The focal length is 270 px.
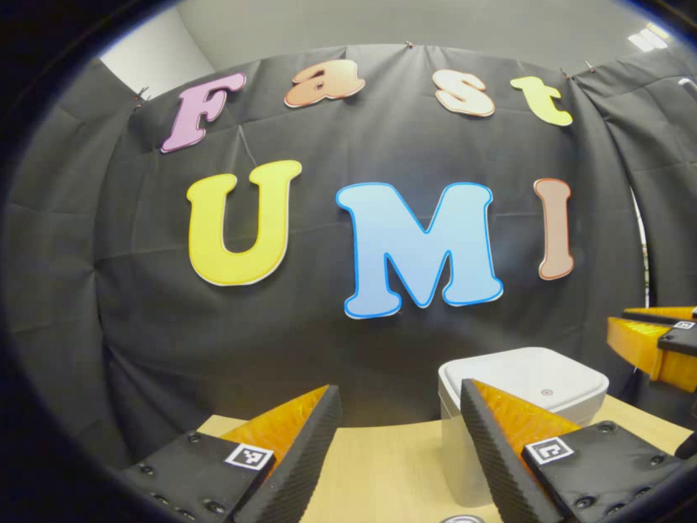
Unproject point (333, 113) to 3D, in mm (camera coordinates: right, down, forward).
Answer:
(-62, -483, 661)

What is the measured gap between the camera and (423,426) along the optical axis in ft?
1.845

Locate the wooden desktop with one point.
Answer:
(379, 478)

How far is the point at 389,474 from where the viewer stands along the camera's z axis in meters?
0.393

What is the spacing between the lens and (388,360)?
1.942ft

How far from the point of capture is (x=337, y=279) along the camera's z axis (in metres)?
0.616

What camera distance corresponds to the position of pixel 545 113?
625 mm

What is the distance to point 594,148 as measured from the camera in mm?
593

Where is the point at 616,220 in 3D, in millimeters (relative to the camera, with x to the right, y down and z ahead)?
(936, -188, 577)

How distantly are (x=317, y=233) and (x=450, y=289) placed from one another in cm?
35.0

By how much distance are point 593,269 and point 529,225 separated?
311mm

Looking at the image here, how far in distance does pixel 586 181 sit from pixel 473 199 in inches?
19.98

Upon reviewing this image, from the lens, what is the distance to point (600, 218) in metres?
0.591

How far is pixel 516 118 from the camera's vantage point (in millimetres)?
630

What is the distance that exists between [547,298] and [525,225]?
0.245 meters
